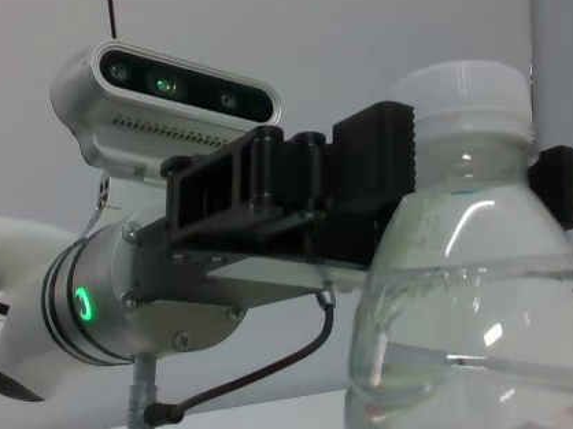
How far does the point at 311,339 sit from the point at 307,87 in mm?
239

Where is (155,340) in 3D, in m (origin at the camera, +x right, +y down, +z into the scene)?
(-0.047, 0.046, 0.298)

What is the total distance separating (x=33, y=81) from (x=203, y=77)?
17.74 inches

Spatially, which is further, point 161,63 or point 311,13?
point 311,13

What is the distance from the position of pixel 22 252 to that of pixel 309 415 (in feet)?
1.346

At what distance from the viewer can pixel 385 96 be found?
77.8 cm

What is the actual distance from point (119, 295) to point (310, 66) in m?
0.506

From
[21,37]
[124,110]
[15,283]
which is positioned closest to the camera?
[124,110]

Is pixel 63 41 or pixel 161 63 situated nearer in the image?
pixel 161 63

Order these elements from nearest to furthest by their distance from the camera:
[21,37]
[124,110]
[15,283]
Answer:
[124,110] < [15,283] < [21,37]

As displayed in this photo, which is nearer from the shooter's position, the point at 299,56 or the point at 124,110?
the point at 124,110

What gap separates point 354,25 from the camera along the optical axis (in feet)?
2.507

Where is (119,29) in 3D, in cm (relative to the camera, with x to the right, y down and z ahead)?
(-14.4, -16.0, 72.4)

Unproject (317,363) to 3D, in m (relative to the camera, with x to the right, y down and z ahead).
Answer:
(0.030, 0.145, 0.800)

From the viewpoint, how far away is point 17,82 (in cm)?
71.0

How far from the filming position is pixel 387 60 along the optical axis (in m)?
0.775

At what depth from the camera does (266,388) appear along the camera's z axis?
2.598 ft

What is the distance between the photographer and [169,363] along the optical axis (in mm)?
768

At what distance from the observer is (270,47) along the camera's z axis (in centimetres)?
75.2

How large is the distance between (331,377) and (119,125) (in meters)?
0.552

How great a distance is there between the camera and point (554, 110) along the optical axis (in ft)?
2.552

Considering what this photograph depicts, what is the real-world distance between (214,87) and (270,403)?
1.729ft

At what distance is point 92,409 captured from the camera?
2.437ft
